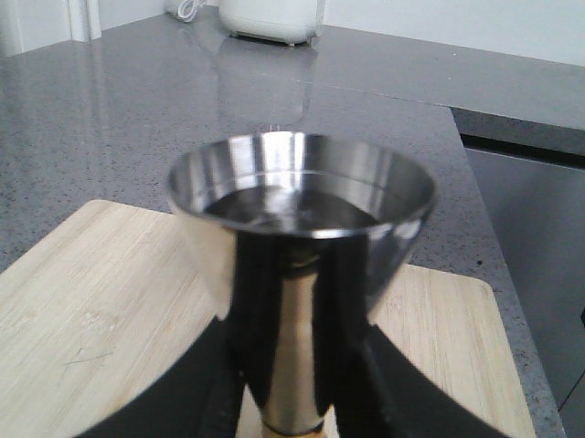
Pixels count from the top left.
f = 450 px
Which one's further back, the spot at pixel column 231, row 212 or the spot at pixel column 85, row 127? spot at pixel column 85, row 127
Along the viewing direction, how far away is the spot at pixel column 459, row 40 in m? 1.193
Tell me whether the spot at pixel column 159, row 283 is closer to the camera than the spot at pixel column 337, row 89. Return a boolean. True
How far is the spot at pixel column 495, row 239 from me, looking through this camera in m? 0.377
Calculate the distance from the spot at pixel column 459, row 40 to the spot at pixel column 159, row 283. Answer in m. 1.166
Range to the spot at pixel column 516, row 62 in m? 1.108
